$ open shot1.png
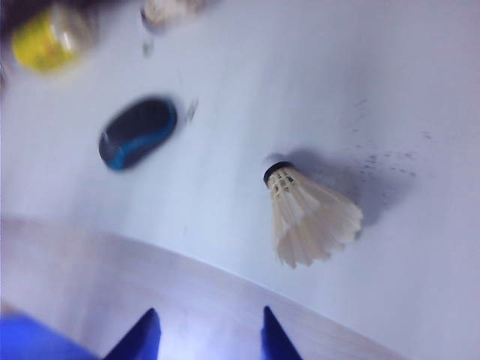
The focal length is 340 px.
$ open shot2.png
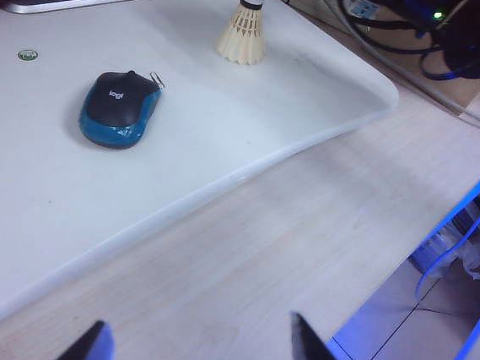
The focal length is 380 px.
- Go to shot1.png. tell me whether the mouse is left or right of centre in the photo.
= left
